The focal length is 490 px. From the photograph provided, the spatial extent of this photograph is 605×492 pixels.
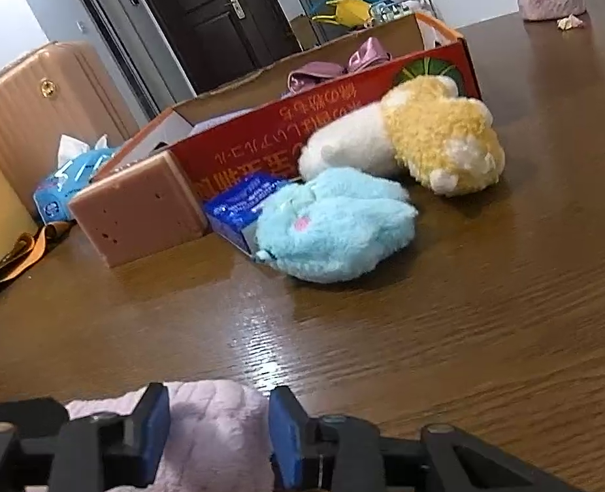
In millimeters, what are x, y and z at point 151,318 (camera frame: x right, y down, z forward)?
(-98, 47, 304)

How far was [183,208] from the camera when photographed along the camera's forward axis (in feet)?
1.216

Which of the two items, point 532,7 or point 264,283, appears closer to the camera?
point 264,283

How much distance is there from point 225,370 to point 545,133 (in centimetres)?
26.8

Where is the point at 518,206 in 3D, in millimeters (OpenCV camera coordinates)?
(122, -23, 253)

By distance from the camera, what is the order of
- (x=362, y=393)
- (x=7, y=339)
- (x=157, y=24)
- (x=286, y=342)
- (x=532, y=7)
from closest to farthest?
(x=362, y=393) < (x=286, y=342) < (x=7, y=339) < (x=532, y=7) < (x=157, y=24)

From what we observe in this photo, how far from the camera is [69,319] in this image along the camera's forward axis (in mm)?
354

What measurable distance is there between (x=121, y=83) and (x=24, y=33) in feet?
3.327

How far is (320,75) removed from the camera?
1.678 feet

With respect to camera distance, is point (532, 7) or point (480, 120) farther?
point (532, 7)

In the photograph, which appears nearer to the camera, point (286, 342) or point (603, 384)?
point (603, 384)

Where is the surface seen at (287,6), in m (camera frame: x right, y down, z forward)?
(-0.073, -2.412, 4.503)

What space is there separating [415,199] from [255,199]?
0.356ft

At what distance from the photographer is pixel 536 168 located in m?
0.278

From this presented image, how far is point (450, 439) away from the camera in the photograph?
8.7 cm

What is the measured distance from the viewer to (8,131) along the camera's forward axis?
2.123 ft

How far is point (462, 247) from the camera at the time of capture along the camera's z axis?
24.3 cm

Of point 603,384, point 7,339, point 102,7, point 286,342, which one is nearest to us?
point 603,384

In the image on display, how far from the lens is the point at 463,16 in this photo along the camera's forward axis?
5.449 feet

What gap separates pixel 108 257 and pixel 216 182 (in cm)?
11.7

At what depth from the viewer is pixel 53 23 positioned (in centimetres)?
264.1

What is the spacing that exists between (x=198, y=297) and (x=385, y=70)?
0.206 m

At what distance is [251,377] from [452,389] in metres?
0.095
